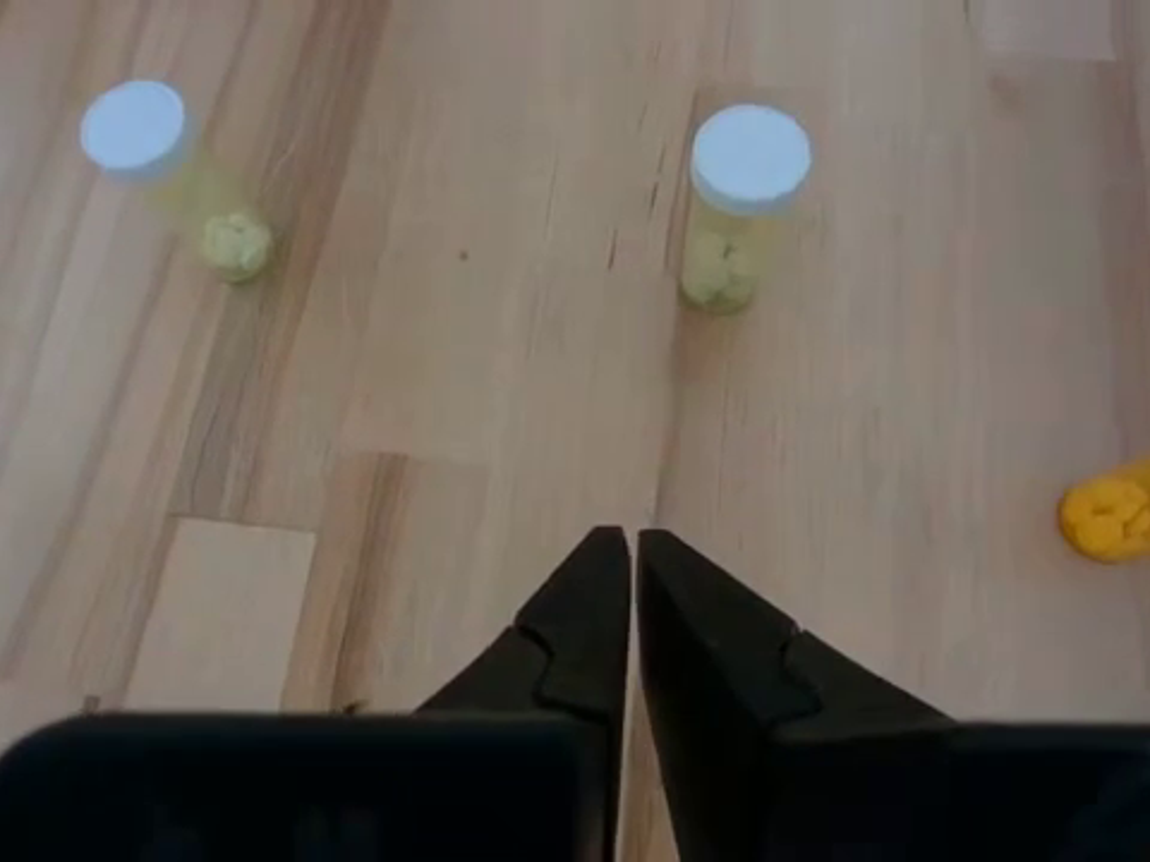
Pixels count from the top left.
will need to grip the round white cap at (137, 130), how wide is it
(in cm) 2.7 cm
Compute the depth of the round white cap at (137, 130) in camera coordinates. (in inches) 7.4 in
